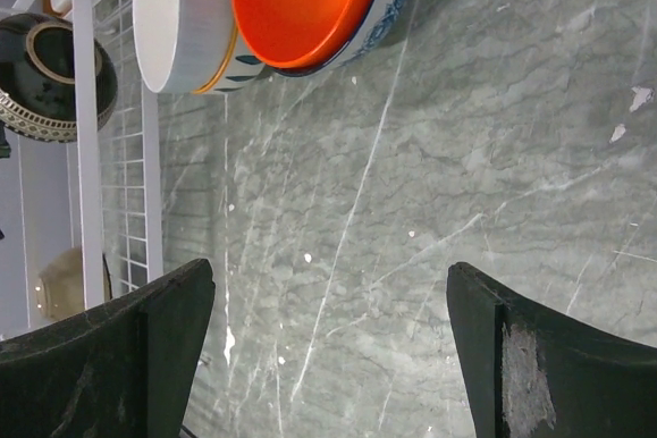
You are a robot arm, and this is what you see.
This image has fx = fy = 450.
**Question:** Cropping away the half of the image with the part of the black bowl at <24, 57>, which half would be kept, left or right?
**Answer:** right

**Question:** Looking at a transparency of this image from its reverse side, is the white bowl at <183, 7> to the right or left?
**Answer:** right

